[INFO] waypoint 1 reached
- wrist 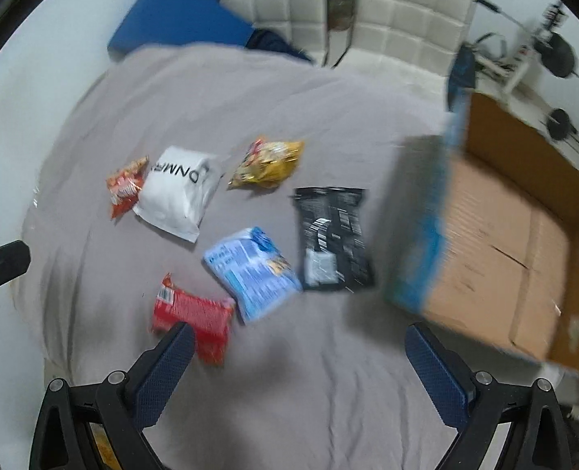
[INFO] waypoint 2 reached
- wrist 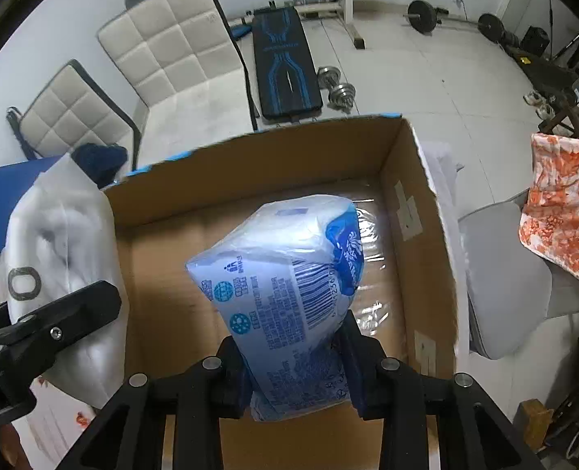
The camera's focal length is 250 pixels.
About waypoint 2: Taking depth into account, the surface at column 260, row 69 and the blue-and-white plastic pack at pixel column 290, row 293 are 1325 millimeters apart.
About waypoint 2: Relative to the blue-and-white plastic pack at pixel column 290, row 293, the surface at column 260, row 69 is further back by 996 millimeters.
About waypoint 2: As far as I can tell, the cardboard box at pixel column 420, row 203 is 166 millimeters from the camera.
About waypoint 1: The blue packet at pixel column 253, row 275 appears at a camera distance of 281 millimeters.
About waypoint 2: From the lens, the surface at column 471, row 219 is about 512 millimeters away.
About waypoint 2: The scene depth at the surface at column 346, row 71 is 1175 millimeters.
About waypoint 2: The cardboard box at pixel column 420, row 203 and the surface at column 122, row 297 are 198 millimeters apart.
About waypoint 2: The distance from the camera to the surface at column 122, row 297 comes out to 102 millimeters.
